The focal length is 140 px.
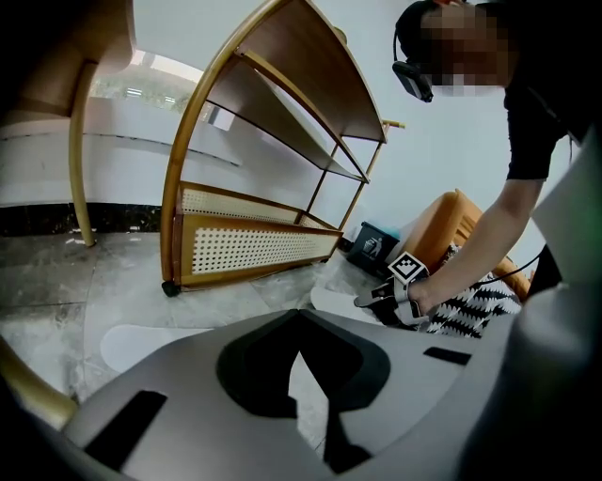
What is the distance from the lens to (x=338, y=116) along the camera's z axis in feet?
1.567

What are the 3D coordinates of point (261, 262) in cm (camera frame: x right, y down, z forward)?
(-10.2, 5.9, 37.0)

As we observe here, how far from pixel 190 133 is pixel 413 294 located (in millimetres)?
495

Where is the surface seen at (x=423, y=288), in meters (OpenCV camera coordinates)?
(0.263, 0.104, 0.238)

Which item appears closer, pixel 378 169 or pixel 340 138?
pixel 340 138

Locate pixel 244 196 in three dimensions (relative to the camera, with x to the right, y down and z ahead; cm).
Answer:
(-22.1, -17.3, 52.5)

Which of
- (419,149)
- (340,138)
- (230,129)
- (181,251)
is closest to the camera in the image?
(181,251)

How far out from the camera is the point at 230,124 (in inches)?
14.05

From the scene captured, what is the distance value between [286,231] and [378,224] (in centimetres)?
76.6

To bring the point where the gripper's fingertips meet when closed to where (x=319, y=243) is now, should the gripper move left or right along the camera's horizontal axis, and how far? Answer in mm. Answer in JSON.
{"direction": "right", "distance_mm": 66}

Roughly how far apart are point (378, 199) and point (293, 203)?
70.2 cm

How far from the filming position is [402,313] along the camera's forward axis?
24.7 cm

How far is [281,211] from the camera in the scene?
2.327 feet

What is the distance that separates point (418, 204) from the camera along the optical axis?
0.882m

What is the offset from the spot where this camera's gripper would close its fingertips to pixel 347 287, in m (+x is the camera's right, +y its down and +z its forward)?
(0.205, 0.161, 0.492)

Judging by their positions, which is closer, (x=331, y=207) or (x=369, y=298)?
(x=369, y=298)

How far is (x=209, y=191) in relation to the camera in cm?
41.9

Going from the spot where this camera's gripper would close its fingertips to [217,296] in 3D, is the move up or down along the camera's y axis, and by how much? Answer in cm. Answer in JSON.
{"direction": "down", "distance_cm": 7.9}

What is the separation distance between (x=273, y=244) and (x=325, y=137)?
709 millimetres

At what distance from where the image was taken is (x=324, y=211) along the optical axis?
109.0 cm

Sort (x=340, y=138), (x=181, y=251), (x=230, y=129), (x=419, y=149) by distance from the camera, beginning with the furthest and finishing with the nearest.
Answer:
(x=419, y=149)
(x=230, y=129)
(x=340, y=138)
(x=181, y=251)

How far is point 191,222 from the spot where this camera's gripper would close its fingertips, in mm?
218

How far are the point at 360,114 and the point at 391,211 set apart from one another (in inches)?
31.33

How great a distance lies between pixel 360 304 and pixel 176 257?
1.382ft

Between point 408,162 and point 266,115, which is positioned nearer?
point 266,115

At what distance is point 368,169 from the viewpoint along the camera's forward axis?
597 millimetres

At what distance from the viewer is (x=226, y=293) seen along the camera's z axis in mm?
315
